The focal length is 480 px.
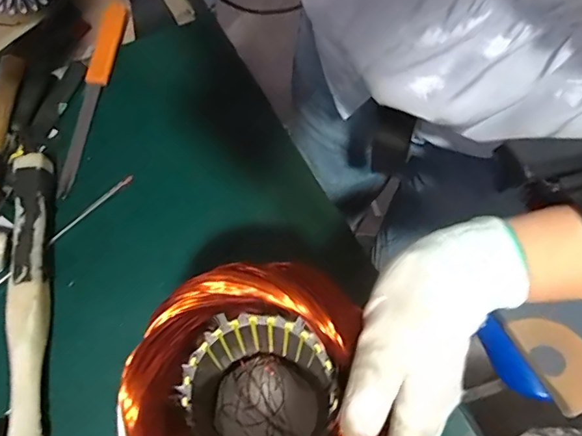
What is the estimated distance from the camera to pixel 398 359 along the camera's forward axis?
0.244m

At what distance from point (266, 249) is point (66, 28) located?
16.19 inches

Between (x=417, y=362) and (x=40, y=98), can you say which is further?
(x=40, y=98)

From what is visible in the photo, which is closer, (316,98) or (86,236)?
(86,236)

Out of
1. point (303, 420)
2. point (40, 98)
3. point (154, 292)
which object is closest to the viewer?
point (303, 420)

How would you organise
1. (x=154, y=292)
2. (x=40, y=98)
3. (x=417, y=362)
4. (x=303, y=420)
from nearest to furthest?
(x=417, y=362) → (x=303, y=420) → (x=154, y=292) → (x=40, y=98)

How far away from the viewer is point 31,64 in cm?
55.5

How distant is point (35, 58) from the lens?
56.1cm

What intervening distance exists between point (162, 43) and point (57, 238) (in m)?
0.287

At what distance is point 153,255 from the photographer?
19.21 inches

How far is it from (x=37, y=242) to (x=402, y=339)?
14.27 inches

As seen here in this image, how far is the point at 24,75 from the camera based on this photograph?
0.541m

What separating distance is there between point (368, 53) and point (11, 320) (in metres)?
0.369

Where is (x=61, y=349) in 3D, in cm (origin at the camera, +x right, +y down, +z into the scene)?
(-21.2, 12.1, 42.2)

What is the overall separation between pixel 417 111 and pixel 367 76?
40 millimetres

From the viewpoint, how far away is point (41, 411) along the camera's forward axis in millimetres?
391

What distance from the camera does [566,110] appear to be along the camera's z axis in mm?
295

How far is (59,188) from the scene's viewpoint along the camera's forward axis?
0.500 meters

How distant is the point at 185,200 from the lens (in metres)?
0.516

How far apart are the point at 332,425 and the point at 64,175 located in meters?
0.394

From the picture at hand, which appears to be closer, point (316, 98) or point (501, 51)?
point (501, 51)

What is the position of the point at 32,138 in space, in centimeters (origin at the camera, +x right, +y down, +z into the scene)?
(-29.5, -9.1, 52.3)

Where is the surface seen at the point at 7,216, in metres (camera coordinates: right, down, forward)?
(-0.299, -0.002, 0.478)
